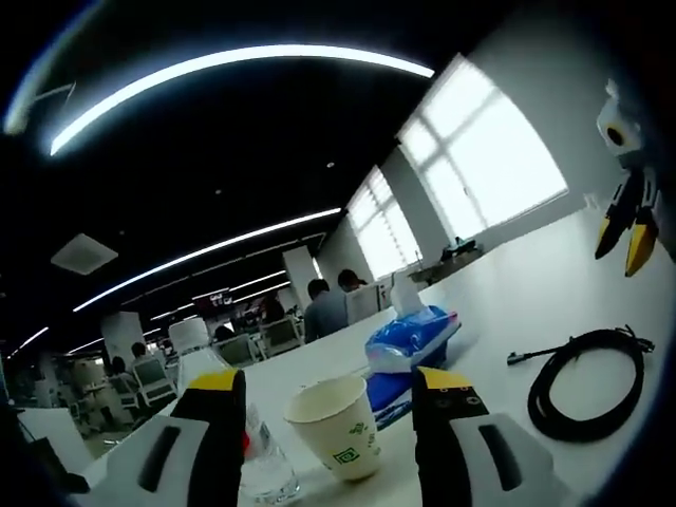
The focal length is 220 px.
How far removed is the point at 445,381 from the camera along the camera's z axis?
82mm

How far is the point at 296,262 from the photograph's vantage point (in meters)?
5.154

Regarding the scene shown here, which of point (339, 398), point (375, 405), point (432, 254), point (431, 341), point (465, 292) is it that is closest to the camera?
point (339, 398)

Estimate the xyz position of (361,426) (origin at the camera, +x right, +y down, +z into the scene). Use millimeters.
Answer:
(20, 116, 135)

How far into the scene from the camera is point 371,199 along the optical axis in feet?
13.602

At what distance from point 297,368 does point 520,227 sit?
227.1 centimetres

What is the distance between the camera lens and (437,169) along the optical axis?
7.998 ft

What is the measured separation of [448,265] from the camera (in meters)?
2.283

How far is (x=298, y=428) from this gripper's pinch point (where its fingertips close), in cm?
6.9

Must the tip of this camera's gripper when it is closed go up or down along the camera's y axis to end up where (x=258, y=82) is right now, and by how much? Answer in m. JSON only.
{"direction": "up", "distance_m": 1.821}

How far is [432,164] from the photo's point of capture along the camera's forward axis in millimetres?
2474

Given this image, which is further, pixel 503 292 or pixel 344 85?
pixel 344 85

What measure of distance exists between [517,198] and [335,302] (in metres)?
2.001

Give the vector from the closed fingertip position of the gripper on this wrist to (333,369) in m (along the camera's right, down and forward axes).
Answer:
(-0.001, 0.186, 0.365)

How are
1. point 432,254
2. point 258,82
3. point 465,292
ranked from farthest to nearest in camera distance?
point 432,254
point 258,82
point 465,292

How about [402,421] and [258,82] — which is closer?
[402,421]

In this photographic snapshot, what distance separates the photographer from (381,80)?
1902 millimetres

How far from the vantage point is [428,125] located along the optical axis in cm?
222.5

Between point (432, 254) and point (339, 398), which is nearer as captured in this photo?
point (339, 398)

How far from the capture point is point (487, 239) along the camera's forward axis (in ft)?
6.719

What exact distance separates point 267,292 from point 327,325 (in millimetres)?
3920

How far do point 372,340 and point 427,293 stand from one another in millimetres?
817

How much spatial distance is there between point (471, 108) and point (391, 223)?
8.184ft

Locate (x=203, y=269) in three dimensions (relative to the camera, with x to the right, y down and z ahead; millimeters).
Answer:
(-3288, 32, 4933)

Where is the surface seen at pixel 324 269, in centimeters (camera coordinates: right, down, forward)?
(-24.4, 3.2, 558.4)

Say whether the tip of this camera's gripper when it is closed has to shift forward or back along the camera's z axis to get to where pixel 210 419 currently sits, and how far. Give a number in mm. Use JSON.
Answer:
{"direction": "back", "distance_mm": 65}

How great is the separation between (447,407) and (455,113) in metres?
2.805
